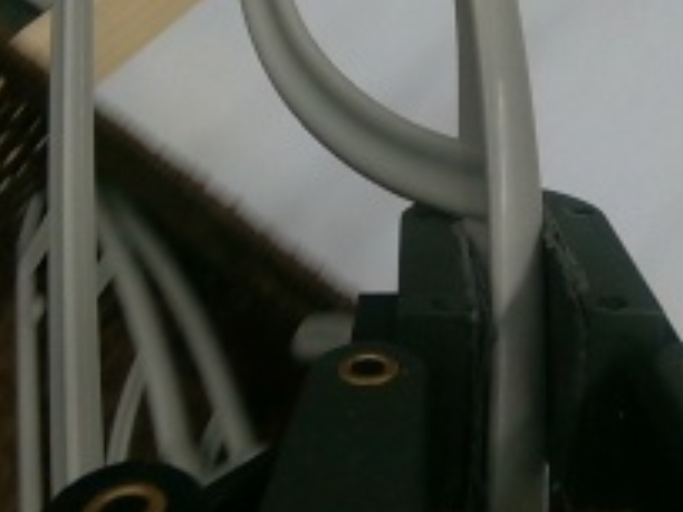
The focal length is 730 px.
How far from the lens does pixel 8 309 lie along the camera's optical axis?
35.7 centimetres

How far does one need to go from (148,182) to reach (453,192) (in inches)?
7.71

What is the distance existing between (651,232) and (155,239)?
22.6 cm

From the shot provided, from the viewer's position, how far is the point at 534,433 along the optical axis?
0.279 ft

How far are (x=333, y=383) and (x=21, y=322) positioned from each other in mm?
314

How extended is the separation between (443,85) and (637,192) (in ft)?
0.393

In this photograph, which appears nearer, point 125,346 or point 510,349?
point 510,349

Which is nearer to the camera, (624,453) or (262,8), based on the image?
(624,453)

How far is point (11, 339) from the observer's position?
350 millimetres

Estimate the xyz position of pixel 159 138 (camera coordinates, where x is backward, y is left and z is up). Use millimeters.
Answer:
(-403, 97, 64)

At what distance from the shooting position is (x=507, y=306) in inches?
3.42

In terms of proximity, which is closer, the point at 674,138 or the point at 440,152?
the point at 440,152

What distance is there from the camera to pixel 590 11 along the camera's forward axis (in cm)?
39.9

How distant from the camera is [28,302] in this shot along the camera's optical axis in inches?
14.00

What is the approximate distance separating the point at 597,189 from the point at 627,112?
5.2 cm

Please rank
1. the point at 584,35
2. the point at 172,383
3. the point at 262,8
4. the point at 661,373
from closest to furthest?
the point at 661,373
the point at 262,8
the point at 172,383
the point at 584,35

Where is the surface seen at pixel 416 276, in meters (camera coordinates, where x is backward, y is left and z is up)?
(-0.087, -0.009, -0.002)

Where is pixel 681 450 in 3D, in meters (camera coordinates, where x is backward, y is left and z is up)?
(-0.061, -0.030, -0.017)

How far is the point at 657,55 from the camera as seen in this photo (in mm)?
378

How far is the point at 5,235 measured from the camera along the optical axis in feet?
1.203

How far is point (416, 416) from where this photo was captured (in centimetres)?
6.7

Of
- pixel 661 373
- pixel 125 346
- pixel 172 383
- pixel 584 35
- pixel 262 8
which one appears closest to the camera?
pixel 661 373
